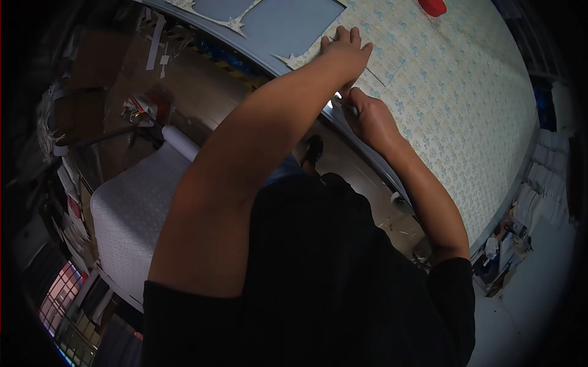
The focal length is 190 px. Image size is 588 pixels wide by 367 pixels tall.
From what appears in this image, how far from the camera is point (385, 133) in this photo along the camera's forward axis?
0.909 ft

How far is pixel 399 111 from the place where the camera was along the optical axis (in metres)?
0.374

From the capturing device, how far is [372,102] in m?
0.267

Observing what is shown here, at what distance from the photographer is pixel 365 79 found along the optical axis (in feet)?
1.155

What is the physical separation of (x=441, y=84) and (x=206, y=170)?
1.849ft

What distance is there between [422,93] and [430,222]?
31.8cm

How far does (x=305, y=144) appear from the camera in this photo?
4.192 ft

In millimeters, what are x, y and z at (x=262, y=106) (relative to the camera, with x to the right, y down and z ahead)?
(-30, -71, 168)

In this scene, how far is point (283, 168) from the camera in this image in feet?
2.045

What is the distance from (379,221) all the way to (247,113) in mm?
1613

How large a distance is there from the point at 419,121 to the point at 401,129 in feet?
0.198

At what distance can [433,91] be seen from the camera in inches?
13.67

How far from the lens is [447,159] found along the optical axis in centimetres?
41.1

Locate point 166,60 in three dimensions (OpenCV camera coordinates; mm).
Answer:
(-1003, -947, 985)

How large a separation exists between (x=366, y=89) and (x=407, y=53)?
0.165m

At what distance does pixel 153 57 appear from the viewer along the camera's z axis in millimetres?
976

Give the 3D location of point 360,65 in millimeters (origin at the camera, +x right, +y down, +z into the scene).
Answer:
(116, -203, 269)
